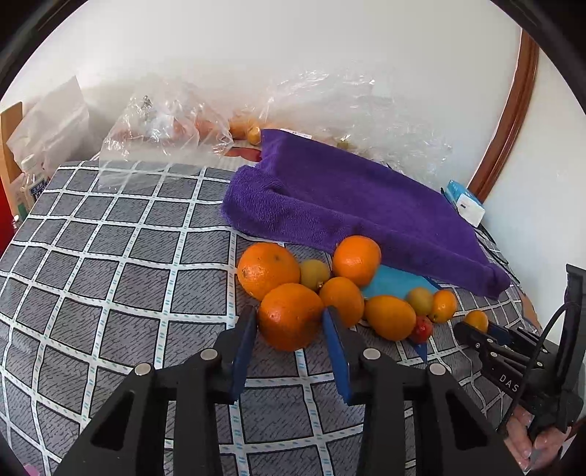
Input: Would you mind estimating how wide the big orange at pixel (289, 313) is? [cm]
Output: 3.5 cm
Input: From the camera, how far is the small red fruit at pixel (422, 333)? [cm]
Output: 14.5 cm
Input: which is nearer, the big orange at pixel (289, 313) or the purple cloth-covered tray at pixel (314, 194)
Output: the big orange
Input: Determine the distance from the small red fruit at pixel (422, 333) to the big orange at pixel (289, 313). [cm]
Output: 11.2 cm
